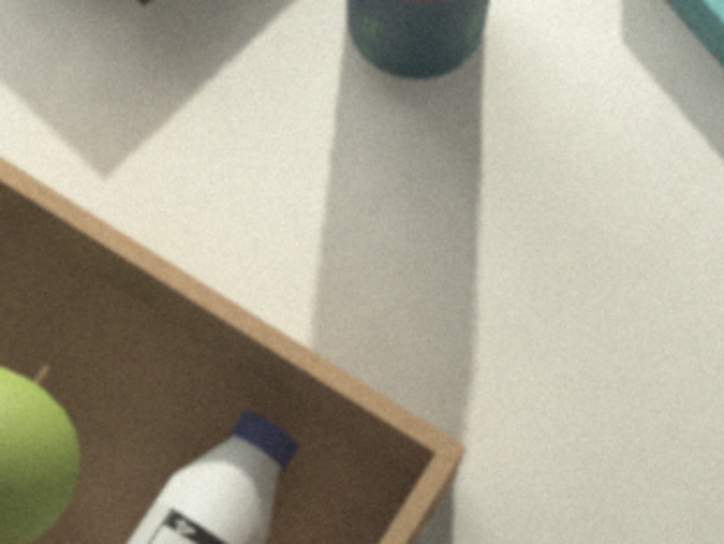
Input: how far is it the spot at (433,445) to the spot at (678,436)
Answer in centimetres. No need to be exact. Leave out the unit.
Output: 14
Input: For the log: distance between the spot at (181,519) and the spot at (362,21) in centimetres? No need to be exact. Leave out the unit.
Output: 25
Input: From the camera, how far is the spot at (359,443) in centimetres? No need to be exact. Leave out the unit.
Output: 90
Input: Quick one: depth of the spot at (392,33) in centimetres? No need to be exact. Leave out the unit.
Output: 90
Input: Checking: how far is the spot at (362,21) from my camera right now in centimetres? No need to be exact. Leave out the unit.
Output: 91
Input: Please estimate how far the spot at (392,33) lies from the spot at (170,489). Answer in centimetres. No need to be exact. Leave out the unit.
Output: 23
